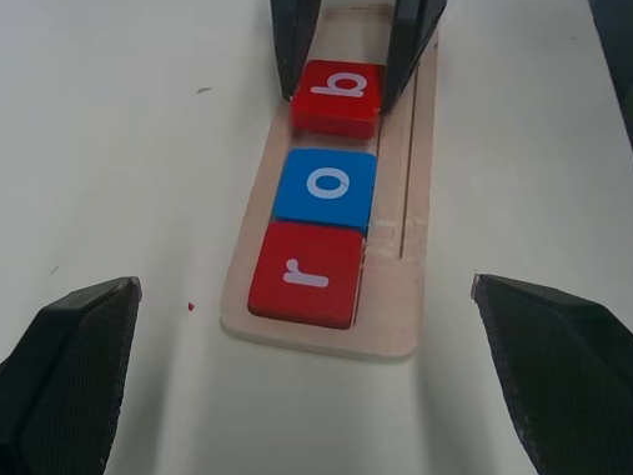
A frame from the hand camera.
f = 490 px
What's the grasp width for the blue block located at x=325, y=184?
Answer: I'd estimate 2.8 cm.
